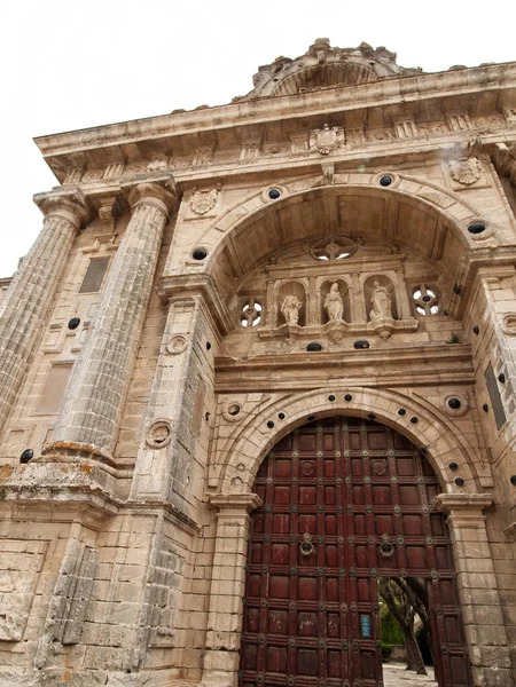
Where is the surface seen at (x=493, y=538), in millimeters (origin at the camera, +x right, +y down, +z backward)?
(3522, 2922, -6770)

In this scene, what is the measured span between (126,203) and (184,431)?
624 cm

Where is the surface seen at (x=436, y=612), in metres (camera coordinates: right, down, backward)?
(2.67, 4.02, -6.77)

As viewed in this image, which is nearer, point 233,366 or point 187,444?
point 187,444

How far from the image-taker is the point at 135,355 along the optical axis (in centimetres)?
830

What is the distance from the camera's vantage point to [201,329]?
851 centimetres

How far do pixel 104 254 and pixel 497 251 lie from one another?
796 cm

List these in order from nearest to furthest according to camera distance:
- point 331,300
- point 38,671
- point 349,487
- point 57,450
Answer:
point 38,671, point 57,450, point 349,487, point 331,300

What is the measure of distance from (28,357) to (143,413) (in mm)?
2829

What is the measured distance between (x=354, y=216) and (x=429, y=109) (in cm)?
282

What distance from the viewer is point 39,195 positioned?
10820 mm

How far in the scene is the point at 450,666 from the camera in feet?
21.0

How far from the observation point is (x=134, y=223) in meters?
9.68

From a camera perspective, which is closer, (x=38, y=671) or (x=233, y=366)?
(x=38, y=671)

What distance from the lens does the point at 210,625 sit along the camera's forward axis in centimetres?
687

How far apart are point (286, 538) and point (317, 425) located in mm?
2119

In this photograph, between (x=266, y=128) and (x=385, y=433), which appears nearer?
(x=385, y=433)

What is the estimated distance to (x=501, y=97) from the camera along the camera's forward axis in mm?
9672

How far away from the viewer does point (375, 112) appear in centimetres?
1020

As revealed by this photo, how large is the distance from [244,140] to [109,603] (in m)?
9.78

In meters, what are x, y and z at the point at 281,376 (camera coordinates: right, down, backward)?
(0.46, 0.64, -8.89)

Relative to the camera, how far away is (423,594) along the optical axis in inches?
523

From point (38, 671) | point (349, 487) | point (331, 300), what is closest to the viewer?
point (38, 671)
